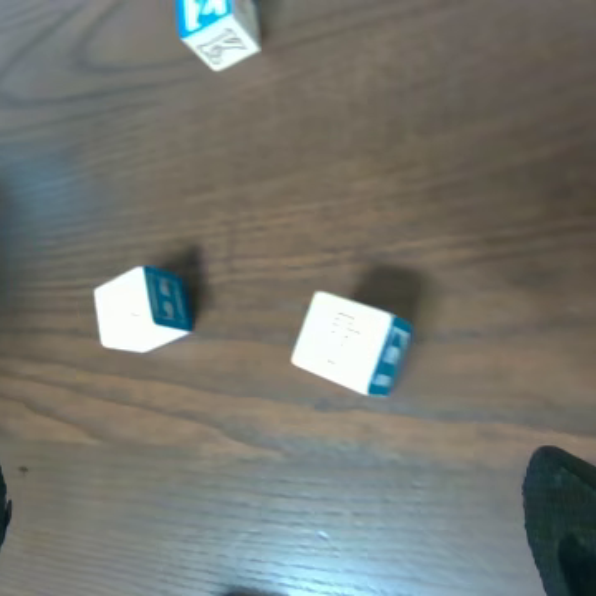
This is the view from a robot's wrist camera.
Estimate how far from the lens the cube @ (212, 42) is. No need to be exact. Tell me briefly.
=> The camera sees the cube @ (212, 42) at a depth of 10 inches.
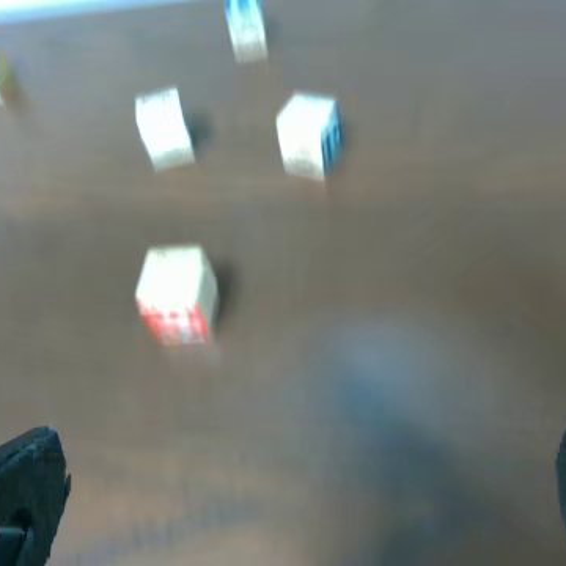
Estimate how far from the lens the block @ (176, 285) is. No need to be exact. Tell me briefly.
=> The camera sees the block @ (176, 285) at a depth of 10 inches.
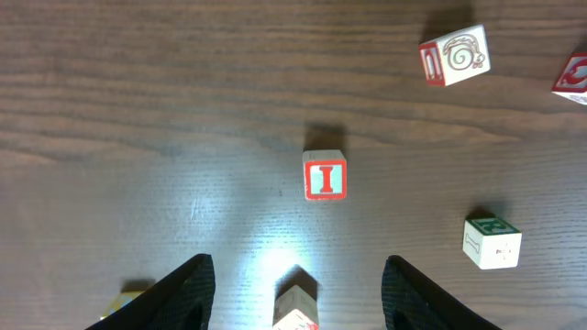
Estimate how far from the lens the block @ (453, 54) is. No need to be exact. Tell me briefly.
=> The camera sees the block @ (453, 54) at a depth of 8 inches.
